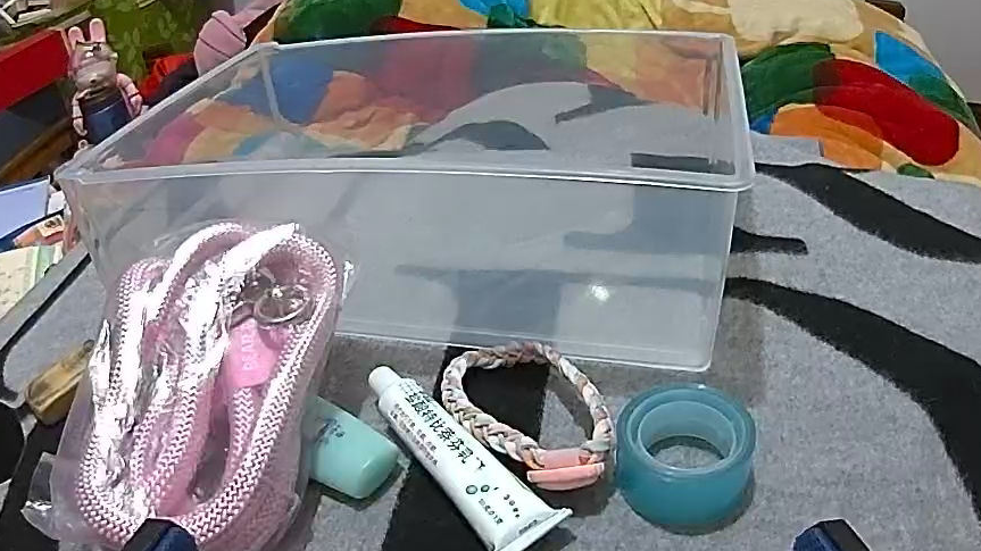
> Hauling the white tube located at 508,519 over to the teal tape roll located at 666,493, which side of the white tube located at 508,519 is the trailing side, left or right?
left
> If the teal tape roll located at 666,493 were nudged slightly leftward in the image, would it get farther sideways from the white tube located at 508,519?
no
